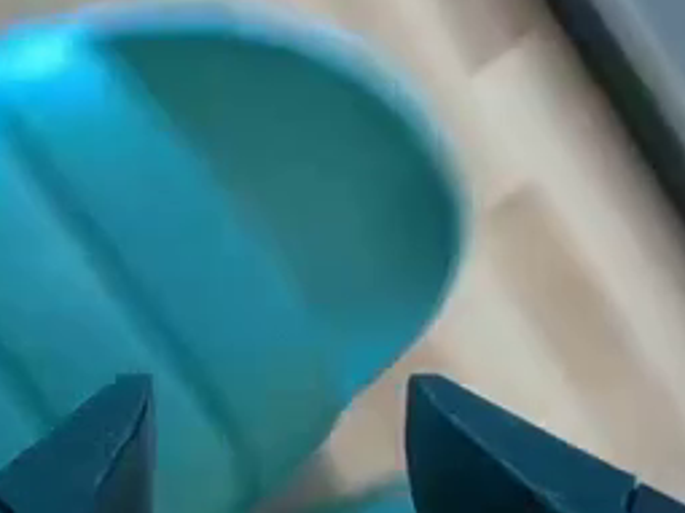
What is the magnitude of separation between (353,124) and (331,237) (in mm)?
25

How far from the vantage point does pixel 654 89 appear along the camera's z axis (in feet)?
1.44

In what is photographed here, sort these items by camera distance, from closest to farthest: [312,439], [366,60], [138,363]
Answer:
[138,363] → [312,439] → [366,60]

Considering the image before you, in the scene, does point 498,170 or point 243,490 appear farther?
point 498,170

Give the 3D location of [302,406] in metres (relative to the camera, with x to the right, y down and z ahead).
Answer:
(-0.008, 0.027, 0.160)

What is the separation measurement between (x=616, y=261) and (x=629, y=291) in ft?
0.05

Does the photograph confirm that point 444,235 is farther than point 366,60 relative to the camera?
No

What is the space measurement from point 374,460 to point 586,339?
12.1 cm

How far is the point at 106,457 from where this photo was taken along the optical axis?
0.256ft

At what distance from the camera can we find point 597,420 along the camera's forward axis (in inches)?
16.72

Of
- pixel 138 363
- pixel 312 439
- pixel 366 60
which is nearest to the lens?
pixel 138 363

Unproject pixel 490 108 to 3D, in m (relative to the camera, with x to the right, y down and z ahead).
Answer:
(0.067, -0.069, 0.421)

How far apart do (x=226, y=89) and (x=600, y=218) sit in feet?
0.95

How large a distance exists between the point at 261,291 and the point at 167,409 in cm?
2.7

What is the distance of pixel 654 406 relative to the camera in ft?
1.44

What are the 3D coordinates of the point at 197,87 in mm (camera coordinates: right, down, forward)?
(-32, -36, 187)

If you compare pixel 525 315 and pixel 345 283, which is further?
pixel 525 315

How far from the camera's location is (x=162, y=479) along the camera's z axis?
0.14 metres

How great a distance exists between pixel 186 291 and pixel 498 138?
0.973 feet

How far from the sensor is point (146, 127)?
0.15m

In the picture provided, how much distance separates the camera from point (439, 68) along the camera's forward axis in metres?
0.41

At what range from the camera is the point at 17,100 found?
14.6 centimetres

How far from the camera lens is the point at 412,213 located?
0.20 metres
